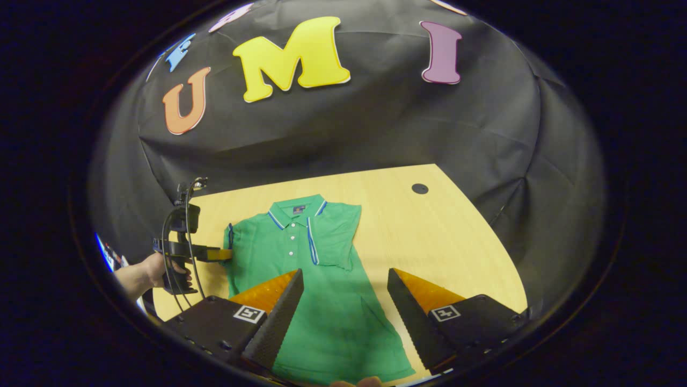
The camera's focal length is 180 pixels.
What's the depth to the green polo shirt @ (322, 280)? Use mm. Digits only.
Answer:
295
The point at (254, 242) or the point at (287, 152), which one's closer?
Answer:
point at (254, 242)
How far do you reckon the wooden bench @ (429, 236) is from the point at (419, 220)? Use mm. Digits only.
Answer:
62
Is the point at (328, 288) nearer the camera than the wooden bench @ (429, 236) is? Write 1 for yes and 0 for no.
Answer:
1
